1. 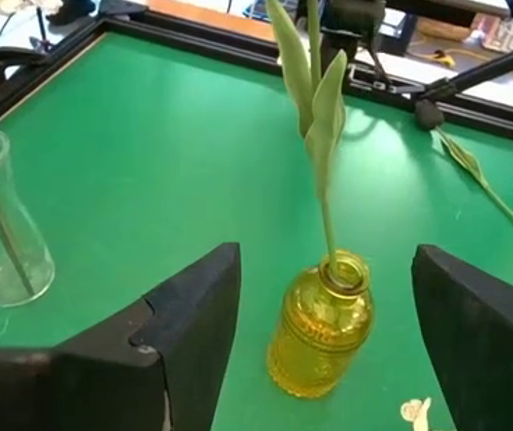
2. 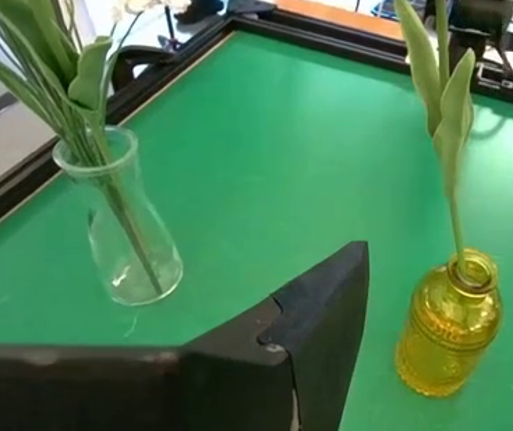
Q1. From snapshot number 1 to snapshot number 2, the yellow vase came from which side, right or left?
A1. left

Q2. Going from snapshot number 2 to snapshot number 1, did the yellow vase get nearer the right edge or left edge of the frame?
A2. left edge

